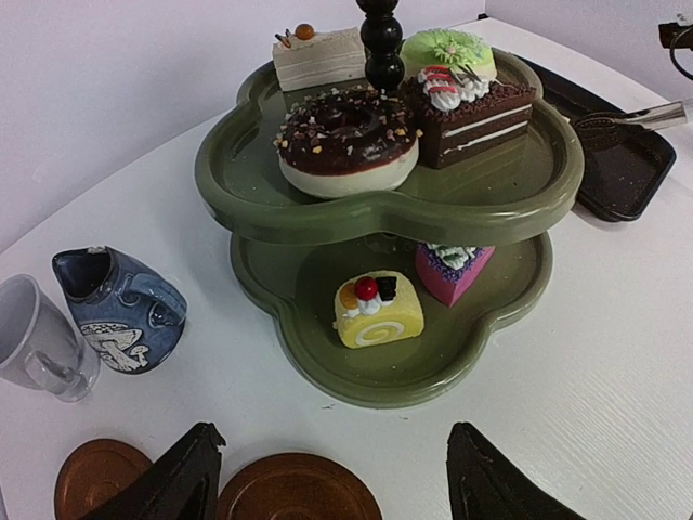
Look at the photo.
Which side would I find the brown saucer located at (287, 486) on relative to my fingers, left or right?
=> left
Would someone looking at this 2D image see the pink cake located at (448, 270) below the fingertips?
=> no
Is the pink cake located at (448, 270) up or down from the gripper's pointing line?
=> down
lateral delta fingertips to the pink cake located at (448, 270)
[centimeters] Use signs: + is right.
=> 8.1
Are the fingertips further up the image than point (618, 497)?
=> yes
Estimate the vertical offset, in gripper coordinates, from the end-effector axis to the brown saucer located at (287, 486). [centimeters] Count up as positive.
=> -13.2
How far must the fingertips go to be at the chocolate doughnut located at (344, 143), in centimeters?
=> 11.4
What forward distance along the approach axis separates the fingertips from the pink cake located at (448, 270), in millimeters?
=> 166
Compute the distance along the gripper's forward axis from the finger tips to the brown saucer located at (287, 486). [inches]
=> 2.3
